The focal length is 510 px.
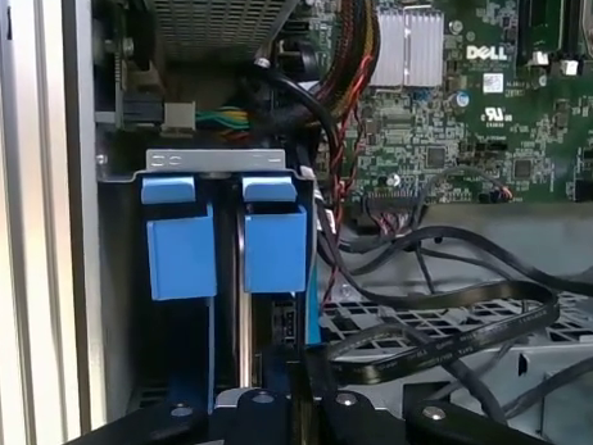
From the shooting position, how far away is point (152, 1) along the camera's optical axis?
0.541ft

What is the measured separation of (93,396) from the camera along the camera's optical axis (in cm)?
15.2

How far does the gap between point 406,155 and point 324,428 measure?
0.23 meters

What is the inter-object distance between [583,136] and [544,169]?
0.110 feet

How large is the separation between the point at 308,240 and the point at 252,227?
20 millimetres

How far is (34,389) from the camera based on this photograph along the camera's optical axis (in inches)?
11.92

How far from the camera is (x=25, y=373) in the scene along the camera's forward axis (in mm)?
301

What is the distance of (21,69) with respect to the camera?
0.28 m

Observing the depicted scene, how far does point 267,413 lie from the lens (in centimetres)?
10.4

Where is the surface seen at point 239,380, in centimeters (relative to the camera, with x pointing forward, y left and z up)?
(17.8, 2.0, -5.5)

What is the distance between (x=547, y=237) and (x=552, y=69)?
4.44 inches

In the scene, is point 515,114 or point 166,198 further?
point 515,114

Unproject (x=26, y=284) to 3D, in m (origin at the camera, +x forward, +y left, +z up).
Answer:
(0.295, 0.164, -0.038)

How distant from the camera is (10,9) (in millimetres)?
276

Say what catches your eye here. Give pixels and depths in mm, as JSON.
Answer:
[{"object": "thin silver strip", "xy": [245, 334], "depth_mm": 173}]

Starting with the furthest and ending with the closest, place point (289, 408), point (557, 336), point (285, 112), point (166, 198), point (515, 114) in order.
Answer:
point (515, 114) → point (557, 336) → point (285, 112) → point (166, 198) → point (289, 408)

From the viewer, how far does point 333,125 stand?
0.23 meters

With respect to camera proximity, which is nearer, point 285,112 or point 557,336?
point 285,112
